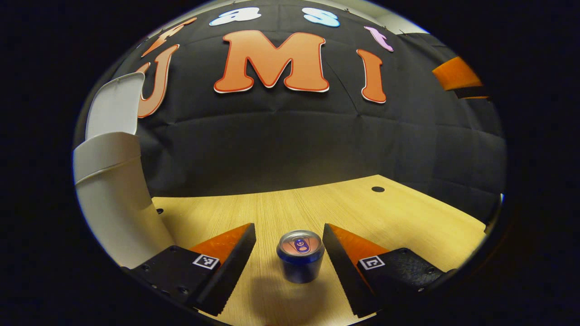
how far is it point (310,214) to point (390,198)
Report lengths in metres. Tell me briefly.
Best guess: 0.283 metres.

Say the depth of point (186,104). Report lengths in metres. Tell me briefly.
Around 0.344 metres.

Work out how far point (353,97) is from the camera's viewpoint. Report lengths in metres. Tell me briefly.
0.422 metres, roughly.

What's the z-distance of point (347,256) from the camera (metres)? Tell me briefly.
I'd say 0.079 metres.

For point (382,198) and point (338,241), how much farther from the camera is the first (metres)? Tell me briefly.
0.300 metres farther.

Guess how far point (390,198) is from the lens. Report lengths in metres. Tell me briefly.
About 0.388 metres.

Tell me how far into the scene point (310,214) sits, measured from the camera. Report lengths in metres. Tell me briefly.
That's 0.376 metres.

